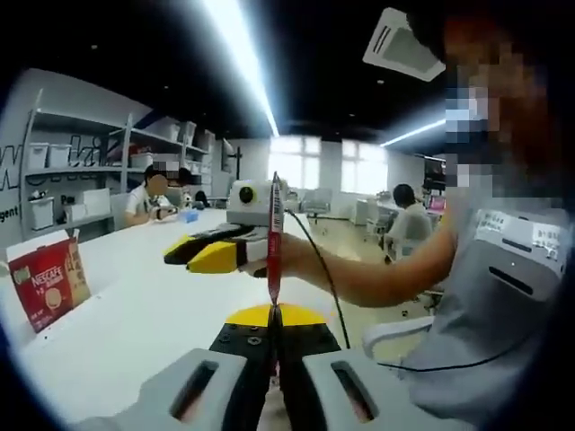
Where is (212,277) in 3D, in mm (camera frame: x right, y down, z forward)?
(-215, 184, 543)

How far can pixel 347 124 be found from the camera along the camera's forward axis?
4162 mm

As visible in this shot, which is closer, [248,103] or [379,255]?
[379,255]

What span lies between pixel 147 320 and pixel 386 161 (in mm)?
5985

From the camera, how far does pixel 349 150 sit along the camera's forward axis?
4.98 m

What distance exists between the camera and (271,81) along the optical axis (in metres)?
2.49

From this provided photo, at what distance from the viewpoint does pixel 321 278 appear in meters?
0.32

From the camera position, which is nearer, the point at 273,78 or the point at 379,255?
the point at 273,78

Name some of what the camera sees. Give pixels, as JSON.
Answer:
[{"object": "red Nescafe box", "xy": [47, 280]}, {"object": "red coffee stick pouch", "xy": [274, 238]}]

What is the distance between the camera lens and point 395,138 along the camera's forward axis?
13.594 feet

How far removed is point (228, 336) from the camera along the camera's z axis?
0.236ft

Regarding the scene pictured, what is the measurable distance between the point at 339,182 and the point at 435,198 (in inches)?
123.40

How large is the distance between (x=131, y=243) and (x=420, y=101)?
13.403 feet

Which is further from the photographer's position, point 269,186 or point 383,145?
point 383,145

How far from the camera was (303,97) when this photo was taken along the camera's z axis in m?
3.04

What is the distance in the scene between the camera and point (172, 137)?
2.75 metres

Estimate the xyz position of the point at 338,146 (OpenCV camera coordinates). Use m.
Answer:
(1.602, -2.014, 4.986)

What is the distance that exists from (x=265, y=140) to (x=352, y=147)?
2.51m
